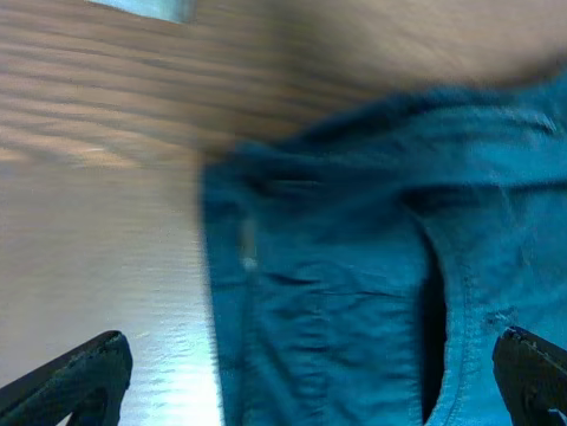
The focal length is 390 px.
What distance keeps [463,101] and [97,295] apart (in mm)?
262

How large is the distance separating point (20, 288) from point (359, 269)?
0.647ft

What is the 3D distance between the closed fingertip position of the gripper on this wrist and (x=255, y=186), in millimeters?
155

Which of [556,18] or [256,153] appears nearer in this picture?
[256,153]

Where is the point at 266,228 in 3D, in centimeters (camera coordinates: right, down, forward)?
(-1.0, 1.0, 23.7)

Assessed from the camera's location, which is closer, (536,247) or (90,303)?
(90,303)

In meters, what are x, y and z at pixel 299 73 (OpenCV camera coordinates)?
(0.011, -0.090, 0.248)

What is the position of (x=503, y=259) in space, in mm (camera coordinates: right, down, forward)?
(149, 32, 248)

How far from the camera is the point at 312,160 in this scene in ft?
0.796

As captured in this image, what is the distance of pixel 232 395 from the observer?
0.232 metres

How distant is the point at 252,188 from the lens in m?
0.239

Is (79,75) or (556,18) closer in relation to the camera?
(79,75)

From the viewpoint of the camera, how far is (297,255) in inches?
9.30

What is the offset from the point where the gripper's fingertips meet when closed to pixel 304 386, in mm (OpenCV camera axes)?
(6, 73, 140)

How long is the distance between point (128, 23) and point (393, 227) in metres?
0.208

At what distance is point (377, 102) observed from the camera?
9.87 inches

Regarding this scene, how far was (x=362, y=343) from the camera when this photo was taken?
9.47 inches

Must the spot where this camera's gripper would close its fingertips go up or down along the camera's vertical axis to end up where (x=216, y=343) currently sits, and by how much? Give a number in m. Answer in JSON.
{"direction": "down", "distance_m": 0.045}

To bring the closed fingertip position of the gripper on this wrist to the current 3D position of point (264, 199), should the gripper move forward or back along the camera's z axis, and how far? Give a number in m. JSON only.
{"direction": "forward", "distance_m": 0.144}

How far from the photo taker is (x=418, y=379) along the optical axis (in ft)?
0.788

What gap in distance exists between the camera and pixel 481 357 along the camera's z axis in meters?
0.242

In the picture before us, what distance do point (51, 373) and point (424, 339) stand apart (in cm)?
22.3

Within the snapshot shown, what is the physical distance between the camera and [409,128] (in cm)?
24.8

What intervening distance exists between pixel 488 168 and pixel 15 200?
295 mm

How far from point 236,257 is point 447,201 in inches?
5.64
